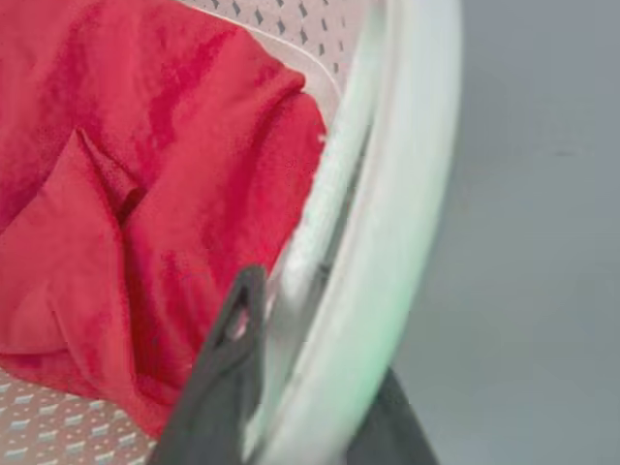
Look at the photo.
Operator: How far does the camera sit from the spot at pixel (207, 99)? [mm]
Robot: The depth is 214 mm.
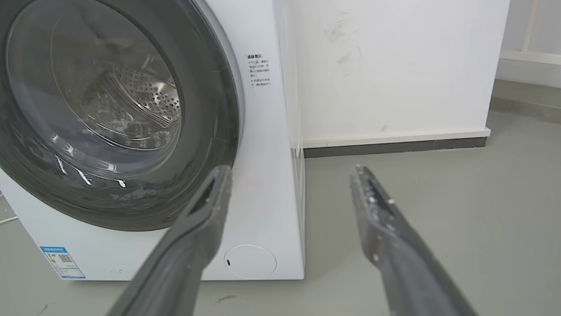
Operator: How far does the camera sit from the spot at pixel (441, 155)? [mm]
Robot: The depth is 1112 mm.
